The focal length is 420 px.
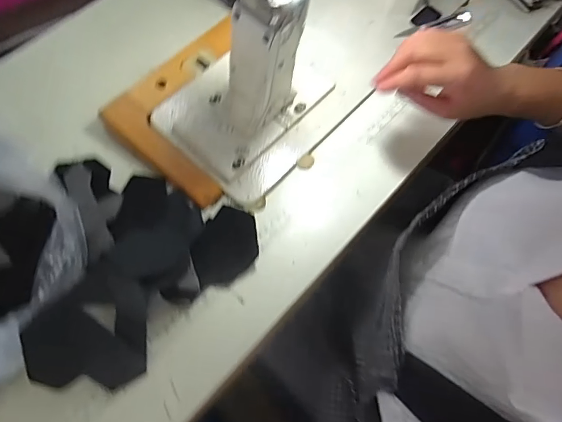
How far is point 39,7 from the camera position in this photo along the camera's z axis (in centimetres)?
97.4

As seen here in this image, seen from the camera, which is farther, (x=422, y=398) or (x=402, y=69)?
(x=402, y=69)

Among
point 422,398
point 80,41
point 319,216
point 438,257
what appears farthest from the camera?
point 80,41

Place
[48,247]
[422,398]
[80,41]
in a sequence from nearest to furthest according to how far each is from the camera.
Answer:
[422,398]
[48,247]
[80,41]

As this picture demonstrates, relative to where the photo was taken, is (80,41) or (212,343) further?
(80,41)

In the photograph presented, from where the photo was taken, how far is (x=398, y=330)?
1.031ft

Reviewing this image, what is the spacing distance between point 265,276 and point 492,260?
0.730ft

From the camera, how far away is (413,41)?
0.43 m

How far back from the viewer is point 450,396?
263 mm

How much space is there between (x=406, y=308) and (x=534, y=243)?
10.1 cm

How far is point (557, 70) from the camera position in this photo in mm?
451

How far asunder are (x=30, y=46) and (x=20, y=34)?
513 mm

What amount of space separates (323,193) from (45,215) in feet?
1.06

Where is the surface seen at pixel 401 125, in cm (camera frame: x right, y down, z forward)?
(15.3, -10.8, 53.8)

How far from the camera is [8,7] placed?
923 millimetres

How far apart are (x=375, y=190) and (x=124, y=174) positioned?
0.999 ft

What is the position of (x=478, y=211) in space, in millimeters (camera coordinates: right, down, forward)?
(157, 0, 339)

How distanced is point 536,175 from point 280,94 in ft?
0.96

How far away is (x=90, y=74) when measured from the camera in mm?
629

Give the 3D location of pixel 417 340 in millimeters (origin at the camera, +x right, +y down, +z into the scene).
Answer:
(99, 94, 310)

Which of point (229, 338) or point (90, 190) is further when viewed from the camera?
point (90, 190)

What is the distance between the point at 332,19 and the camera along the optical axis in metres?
0.60

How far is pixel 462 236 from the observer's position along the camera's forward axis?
337 millimetres
